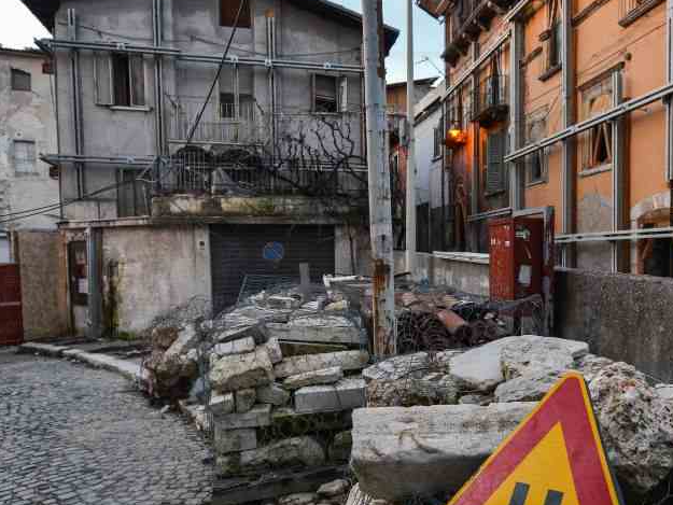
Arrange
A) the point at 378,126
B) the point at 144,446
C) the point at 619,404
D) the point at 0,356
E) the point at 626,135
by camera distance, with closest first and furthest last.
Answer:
the point at 619,404
the point at 378,126
the point at 144,446
the point at 626,135
the point at 0,356

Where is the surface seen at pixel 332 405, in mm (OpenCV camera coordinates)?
(-11, 1274, 4653)

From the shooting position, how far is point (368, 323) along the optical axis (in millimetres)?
6027

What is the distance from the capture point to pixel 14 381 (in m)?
10.3

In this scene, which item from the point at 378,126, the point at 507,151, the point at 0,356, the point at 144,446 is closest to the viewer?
the point at 378,126

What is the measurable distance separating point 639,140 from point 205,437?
980cm

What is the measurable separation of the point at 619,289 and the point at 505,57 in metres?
14.4

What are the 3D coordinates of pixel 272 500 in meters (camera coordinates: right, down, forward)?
(-0.48, 1.98, 4.50)

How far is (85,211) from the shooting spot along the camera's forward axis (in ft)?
67.3

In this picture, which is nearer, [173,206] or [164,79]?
[173,206]

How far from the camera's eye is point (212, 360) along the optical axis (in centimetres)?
500

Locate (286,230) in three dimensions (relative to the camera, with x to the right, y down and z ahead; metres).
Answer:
(-1.20, -0.53, 15.91)

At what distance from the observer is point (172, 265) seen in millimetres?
14934

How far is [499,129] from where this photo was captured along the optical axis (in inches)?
705

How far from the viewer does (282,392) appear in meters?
4.72

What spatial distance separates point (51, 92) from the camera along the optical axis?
32110 millimetres

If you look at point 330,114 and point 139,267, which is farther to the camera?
point 330,114

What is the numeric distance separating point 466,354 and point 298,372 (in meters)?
1.57

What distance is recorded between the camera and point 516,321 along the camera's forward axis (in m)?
5.95

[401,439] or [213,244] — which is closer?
[401,439]

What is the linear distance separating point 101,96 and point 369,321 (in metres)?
17.2

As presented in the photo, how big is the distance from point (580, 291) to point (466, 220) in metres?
14.7

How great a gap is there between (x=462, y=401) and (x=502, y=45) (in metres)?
16.5
